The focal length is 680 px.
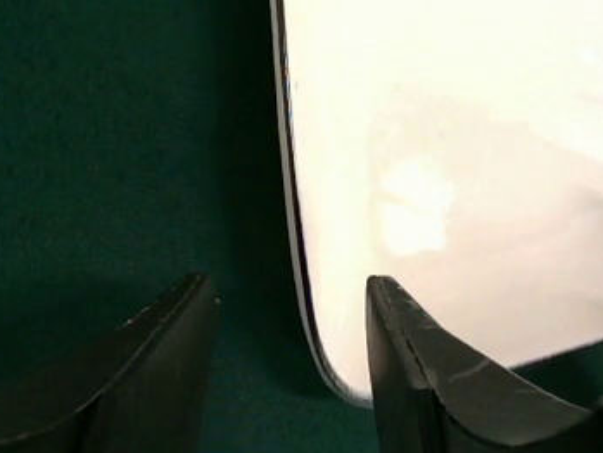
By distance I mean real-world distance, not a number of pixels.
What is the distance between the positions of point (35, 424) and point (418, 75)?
157mm

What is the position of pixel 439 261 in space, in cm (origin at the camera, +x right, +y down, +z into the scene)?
(4.2, 1.1, 20.6)

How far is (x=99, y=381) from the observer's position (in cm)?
8.9

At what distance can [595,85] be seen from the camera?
9.11 inches

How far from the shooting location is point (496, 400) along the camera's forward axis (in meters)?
0.079

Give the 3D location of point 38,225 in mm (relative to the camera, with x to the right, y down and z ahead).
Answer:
(-62, 0, 162)

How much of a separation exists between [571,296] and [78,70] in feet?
0.546

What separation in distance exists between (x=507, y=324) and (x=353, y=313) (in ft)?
0.176

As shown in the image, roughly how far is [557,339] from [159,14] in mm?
154

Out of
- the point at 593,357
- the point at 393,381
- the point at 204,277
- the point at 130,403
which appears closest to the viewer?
the point at 130,403

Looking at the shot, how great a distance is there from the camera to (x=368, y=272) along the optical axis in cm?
19.3

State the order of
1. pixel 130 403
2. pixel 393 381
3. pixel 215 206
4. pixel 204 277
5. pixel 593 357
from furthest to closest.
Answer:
pixel 593 357 → pixel 215 206 → pixel 204 277 → pixel 393 381 → pixel 130 403

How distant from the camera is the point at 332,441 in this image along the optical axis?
7.96 inches

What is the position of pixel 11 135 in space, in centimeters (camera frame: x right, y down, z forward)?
(-6.8, -2.1, 15.9)

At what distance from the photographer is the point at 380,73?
19.3 centimetres

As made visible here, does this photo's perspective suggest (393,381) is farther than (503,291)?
No

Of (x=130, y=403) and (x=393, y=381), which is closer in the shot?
(x=130, y=403)

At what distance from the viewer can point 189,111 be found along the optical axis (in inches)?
7.05

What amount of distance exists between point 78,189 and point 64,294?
2.6cm

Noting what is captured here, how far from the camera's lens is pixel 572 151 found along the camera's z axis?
0.228 m

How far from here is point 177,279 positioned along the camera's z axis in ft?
0.586

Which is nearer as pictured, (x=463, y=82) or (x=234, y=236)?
(x=234, y=236)

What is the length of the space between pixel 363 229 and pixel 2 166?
0.094m
